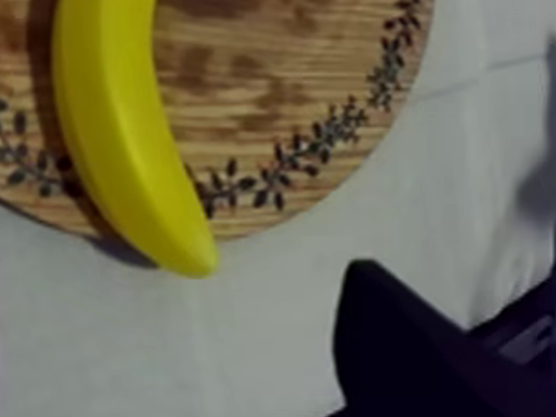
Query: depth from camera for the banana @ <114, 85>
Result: roughly 23.7 cm
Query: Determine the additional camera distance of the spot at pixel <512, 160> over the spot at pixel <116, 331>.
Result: roughly 17.2 cm
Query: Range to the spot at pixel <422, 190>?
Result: roughly 40.7 cm
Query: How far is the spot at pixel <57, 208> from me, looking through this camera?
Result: roughly 26.2 cm
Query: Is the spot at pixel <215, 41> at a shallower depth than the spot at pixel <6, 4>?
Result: no
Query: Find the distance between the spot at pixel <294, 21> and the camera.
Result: roughly 33.9 cm
